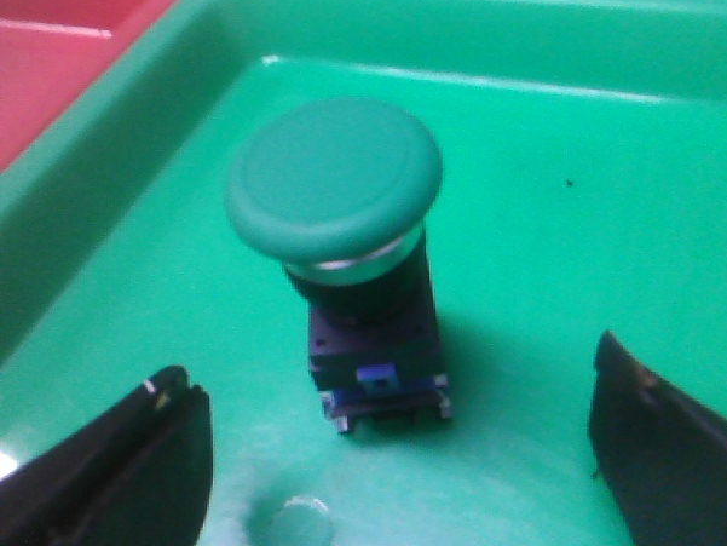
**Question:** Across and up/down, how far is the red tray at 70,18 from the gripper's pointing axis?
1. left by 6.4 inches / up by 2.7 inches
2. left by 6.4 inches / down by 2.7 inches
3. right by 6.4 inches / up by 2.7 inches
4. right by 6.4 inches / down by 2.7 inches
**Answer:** 1

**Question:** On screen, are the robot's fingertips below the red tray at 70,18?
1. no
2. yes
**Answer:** 2

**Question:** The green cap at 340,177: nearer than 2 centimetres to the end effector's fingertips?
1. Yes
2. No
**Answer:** 2

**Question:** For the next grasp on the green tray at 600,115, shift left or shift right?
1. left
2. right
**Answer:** 2

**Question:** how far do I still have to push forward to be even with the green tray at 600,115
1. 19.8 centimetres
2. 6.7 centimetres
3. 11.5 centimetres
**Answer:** 3

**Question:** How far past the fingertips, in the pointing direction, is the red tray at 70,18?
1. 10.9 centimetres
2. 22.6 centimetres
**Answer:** 2

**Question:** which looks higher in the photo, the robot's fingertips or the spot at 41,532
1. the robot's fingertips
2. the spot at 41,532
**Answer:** 1

